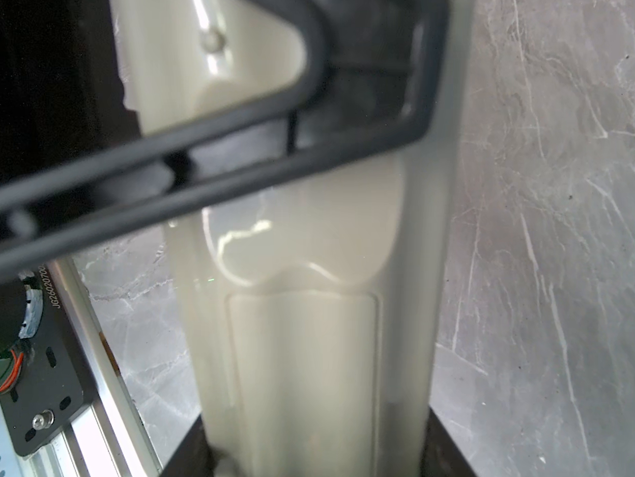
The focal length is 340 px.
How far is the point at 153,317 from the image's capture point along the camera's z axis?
0.860ft

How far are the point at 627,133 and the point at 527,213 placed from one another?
0.07 meters

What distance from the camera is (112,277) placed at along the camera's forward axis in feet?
0.91

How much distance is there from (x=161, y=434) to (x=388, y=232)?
0.857 feet

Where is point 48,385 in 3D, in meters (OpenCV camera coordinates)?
(-0.201, 0.103, 0.267)

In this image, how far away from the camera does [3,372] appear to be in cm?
27.4

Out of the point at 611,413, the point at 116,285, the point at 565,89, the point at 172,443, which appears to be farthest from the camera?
the point at 116,285

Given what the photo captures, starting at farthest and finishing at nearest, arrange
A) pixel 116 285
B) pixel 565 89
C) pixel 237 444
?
pixel 116 285
pixel 565 89
pixel 237 444

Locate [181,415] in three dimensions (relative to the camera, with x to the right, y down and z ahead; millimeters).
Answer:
(-93, 113, 243)

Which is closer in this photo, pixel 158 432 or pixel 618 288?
pixel 618 288

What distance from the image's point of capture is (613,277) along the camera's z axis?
188 mm

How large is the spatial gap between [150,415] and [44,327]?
0.11 metres

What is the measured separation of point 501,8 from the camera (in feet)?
0.75

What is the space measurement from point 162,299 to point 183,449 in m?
0.20

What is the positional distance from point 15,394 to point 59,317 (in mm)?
60

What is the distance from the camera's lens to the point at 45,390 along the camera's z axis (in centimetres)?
26.7

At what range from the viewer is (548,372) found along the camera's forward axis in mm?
189

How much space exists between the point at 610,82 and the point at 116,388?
389 millimetres

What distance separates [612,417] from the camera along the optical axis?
179 millimetres

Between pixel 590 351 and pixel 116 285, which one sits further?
pixel 116 285

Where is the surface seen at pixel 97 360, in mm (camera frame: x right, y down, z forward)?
(-169, 87, 272)

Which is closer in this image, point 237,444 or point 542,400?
point 237,444

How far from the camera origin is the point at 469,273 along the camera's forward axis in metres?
0.21
